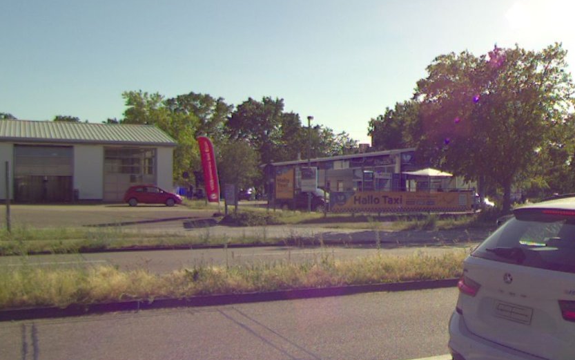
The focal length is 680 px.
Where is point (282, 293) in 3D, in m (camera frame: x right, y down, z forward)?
(-0.03, 1.40, 8.94)

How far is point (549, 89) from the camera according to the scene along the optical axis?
33314 mm

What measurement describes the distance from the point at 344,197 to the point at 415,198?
4.08m

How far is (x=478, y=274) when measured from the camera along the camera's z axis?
3.97 metres

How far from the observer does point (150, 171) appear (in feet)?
189

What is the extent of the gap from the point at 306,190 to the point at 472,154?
30.5ft

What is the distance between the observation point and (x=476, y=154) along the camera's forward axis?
99.8 ft

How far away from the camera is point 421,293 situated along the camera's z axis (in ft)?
29.4

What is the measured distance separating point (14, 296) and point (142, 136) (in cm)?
4945

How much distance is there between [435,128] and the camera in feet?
98.6

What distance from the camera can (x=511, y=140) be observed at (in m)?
29.9

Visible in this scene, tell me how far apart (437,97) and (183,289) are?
22.9m

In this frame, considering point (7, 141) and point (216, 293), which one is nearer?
point (216, 293)

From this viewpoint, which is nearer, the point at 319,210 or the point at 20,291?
the point at 20,291

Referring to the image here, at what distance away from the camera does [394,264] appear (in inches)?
399

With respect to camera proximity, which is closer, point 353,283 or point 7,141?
point 353,283

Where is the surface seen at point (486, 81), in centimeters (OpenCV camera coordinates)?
(983, -468, 3243)

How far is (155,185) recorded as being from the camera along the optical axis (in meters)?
57.6

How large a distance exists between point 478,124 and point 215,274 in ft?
73.0

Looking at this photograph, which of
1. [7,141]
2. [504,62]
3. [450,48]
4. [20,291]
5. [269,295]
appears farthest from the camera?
[7,141]

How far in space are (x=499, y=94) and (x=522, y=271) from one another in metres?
27.5

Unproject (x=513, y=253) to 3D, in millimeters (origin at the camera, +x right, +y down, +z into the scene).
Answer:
(1312, 410, 3796)

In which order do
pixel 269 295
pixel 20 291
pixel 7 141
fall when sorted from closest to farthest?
pixel 20 291, pixel 269 295, pixel 7 141
